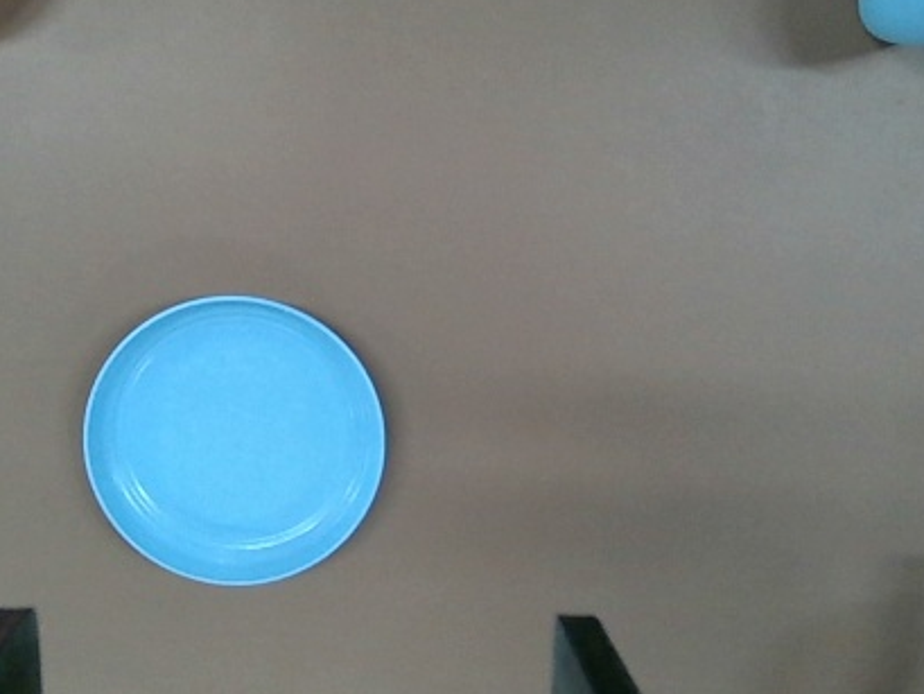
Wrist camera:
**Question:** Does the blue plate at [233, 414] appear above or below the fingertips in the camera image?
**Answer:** above

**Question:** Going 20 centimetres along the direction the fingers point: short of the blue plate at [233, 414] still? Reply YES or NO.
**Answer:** YES

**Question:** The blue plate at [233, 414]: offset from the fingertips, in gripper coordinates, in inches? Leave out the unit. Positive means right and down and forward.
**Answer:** -2.9, 2.2, 16.9

